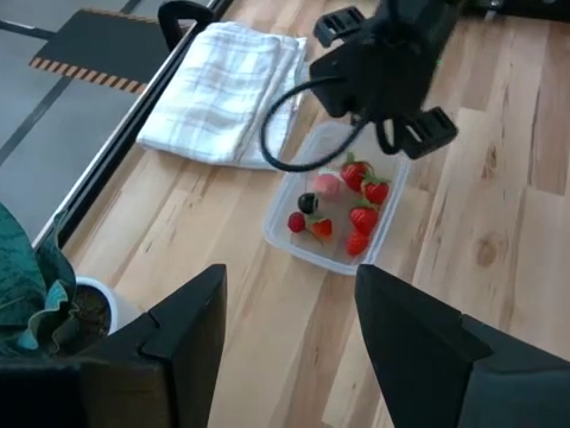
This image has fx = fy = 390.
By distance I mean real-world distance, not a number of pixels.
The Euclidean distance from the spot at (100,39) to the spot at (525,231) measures 2.296 m.
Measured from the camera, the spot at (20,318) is 0.298 m away.
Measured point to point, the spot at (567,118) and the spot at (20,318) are 0.645 m apart.
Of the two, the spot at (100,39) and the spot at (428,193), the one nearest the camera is the spot at (428,193).
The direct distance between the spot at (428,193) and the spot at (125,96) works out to 1.721 m.
